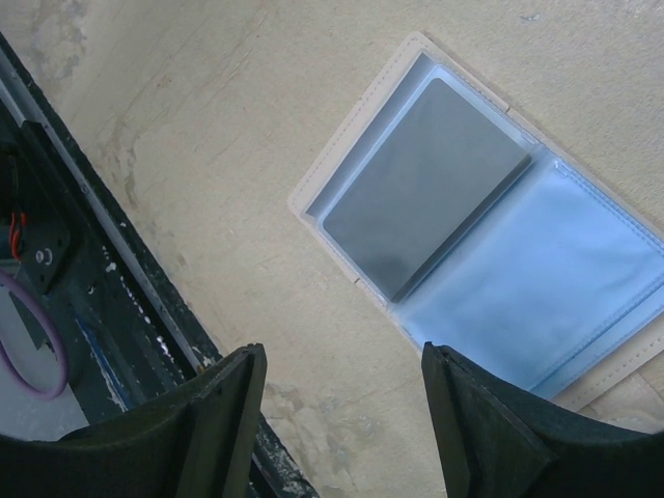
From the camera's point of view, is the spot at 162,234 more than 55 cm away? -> no
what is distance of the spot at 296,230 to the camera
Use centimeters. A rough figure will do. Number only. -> 24
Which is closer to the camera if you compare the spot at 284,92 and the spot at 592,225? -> spot at 592,225
